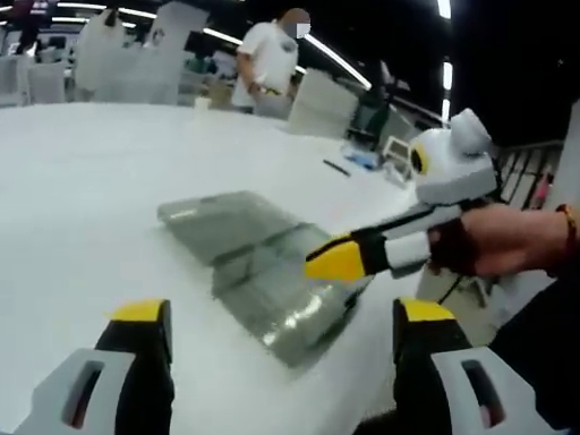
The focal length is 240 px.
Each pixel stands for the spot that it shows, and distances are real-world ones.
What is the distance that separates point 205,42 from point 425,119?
4946 mm

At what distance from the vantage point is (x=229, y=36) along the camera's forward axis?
3859 millimetres

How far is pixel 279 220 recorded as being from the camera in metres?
0.352

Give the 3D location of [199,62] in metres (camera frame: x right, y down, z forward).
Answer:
(-1.495, -2.567, 3.220)

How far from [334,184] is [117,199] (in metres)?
0.557

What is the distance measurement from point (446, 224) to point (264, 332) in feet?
0.608

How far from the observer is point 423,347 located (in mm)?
70

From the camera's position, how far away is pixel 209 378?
0.500 feet

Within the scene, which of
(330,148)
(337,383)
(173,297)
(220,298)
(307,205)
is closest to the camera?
(337,383)

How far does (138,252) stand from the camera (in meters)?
0.232

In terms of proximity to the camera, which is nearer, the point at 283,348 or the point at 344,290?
the point at 283,348

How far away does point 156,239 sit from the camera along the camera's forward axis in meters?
0.262

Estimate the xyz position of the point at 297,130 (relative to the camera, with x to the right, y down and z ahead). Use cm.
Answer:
(4.3, -47.0, 125.4)

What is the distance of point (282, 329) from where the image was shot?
220mm

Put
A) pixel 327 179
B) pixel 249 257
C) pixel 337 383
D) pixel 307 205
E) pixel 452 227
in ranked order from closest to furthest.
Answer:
pixel 452 227, pixel 337 383, pixel 249 257, pixel 307 205, pixel 327 179

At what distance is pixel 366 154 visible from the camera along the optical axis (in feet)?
4.194

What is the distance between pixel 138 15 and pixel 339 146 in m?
4.967

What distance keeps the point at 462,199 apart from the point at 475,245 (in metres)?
0.044

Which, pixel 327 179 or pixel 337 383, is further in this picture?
pixel 327 179

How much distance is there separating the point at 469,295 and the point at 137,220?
271.4 centimetres

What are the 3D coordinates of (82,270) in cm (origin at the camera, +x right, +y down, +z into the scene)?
(-21.0, 6.0, 17.3)

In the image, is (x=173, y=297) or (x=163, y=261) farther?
(x=163, y=261)

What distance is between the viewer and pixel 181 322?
18.8 cm
